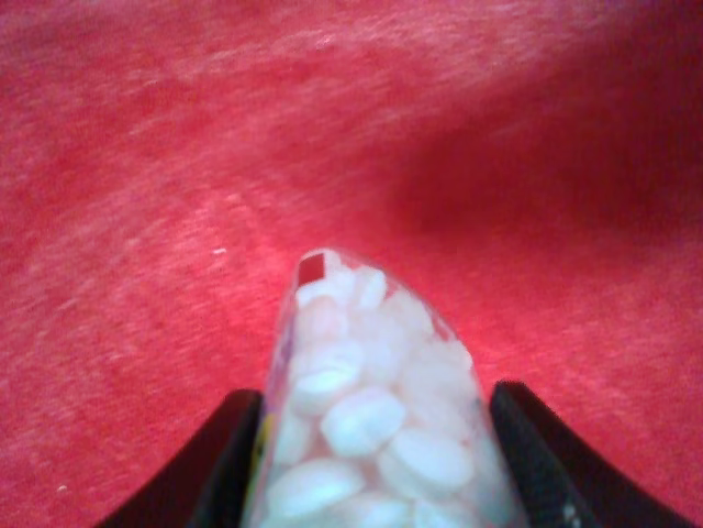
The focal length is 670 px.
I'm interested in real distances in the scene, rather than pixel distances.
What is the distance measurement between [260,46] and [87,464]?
155mm

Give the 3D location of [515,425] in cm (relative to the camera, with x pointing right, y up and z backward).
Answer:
(2.4, -2.4, -9.9)

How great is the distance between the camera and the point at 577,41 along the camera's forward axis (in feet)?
0.595

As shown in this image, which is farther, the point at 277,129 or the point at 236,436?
the point at 277,129

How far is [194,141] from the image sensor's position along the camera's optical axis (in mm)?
189

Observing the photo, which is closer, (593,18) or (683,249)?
(593,18)

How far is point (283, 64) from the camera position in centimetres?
18.3

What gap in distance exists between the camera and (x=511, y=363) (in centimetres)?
22.0

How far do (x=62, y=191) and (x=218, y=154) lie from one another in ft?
0.154

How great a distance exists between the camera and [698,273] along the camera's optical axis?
0.683ft

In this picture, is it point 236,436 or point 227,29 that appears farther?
point 227,29

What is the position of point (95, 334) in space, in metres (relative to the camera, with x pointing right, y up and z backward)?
(-0.082, -0.024, -0.215)

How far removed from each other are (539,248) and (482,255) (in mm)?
17

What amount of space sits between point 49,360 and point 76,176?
0.065 meters

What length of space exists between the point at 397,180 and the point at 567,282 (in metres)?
0.063

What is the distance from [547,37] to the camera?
18.1cm

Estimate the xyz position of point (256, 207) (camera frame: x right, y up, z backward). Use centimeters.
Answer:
(-2.8, 1.6, -19.9)

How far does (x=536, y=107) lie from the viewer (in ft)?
0.616

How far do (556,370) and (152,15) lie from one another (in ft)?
0.534

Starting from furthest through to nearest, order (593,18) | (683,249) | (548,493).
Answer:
1. (683,249)
2. (593,18)
3. (548,493)

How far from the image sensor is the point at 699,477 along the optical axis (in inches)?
9.40

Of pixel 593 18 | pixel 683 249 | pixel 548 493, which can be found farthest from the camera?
pixel 683 249

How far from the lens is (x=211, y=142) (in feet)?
0.622
